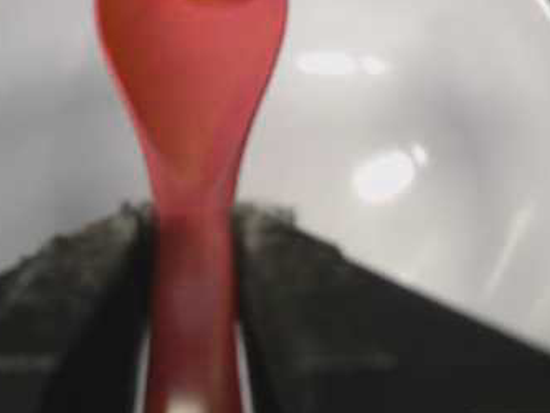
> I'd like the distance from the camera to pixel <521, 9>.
23.7 centimetres.
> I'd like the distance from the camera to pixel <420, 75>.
26.8 centimetres.
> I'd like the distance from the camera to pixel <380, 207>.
27.1 centimetres.
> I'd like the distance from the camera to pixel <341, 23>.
27.5 centimetres.
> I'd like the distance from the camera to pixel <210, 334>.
15.3 centimetres.
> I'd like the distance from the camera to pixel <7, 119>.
25.9 centimetres.
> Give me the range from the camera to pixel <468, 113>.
25.9 centimetres.
